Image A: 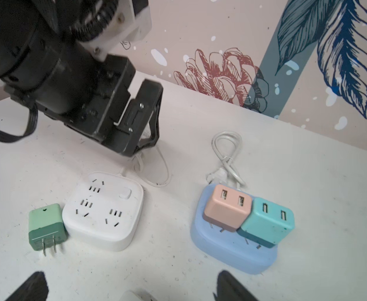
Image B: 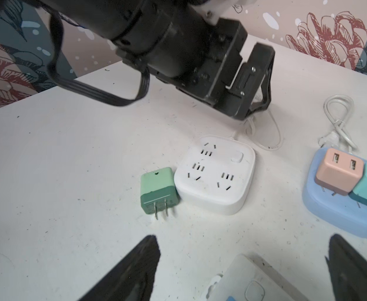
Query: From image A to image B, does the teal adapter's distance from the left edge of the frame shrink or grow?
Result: Grow
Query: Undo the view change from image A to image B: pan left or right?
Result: Right
